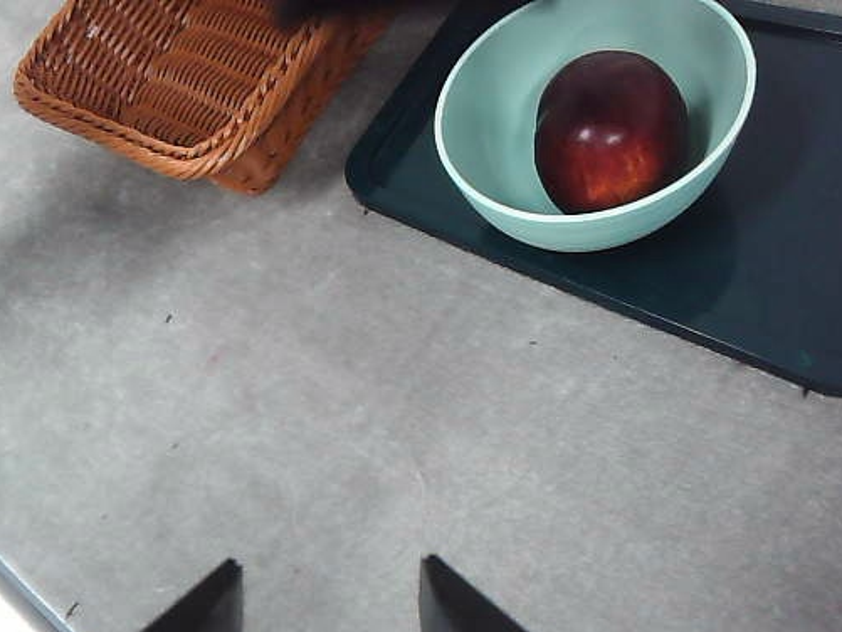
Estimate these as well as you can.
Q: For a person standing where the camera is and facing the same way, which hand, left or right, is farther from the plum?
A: left
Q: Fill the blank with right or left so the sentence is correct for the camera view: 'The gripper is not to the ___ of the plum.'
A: right
